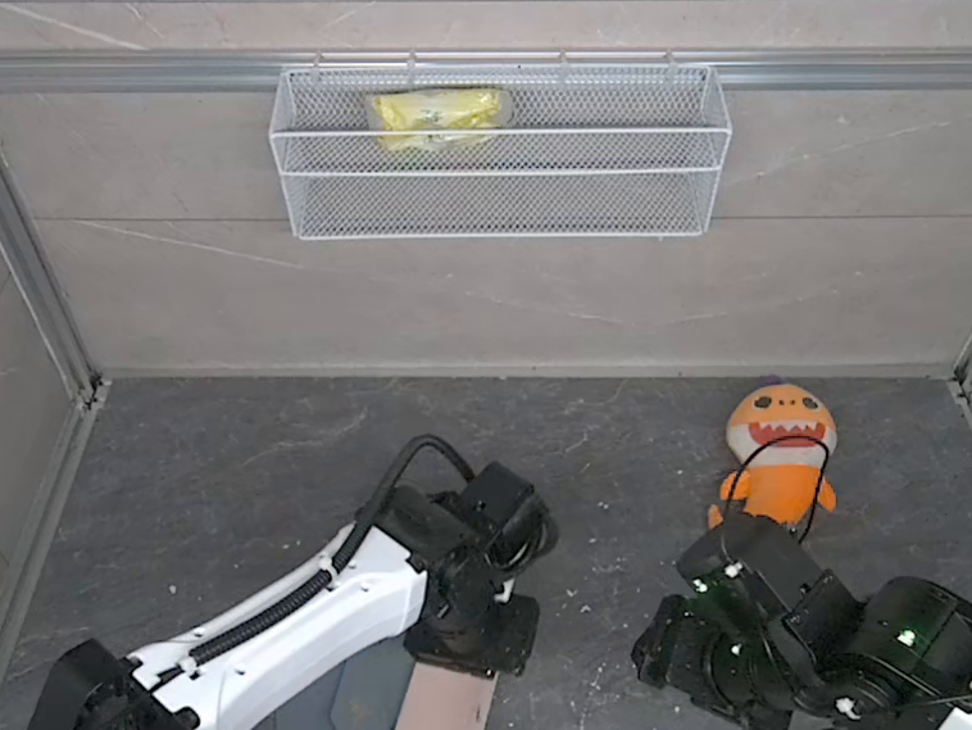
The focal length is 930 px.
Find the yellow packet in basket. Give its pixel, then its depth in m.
(441, 122), 0.853 m
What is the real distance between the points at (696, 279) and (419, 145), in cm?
42.7
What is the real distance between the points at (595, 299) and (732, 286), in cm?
17.0
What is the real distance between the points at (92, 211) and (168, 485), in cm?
33.0
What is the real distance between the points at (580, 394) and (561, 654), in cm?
37.5
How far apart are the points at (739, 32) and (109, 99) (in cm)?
64.3
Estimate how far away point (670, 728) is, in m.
0.928
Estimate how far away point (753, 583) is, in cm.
54.9
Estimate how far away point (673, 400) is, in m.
1.212
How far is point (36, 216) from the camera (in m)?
1.092
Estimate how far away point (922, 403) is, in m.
1.214
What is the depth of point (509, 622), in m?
0.758
